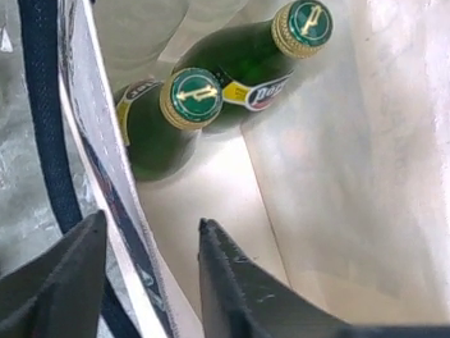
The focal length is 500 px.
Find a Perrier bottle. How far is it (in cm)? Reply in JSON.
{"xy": [252, 59], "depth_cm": 28.3}
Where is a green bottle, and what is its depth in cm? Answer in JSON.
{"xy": [164, 117], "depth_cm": 25.2}
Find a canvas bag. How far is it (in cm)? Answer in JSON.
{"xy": [402, 191], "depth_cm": 27.5}
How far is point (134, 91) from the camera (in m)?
0.296
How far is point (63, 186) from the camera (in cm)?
26.5
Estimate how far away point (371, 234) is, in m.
0.306
